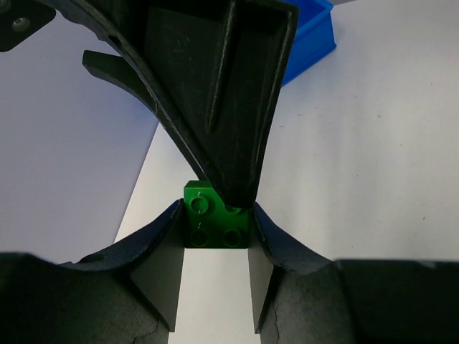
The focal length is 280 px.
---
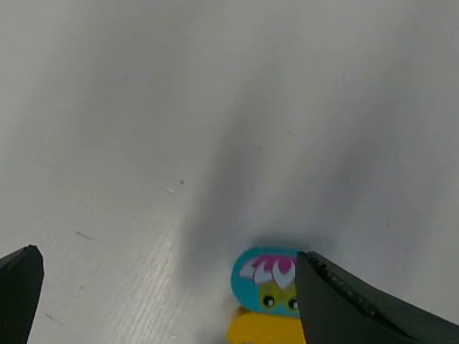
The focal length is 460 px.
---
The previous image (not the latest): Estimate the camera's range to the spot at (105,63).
166mm
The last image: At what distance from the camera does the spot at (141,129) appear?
322mm
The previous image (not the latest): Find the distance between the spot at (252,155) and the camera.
113mm
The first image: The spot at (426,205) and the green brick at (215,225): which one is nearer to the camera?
the green brick at (215,225)
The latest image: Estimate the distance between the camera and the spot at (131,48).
329mm
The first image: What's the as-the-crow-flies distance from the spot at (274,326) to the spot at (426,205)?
363mm
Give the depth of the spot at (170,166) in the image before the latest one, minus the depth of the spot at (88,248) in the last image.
250mm
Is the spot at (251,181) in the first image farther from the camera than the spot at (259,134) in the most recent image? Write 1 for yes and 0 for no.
0
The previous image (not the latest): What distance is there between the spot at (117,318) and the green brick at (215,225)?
75mm
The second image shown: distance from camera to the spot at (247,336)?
275mm
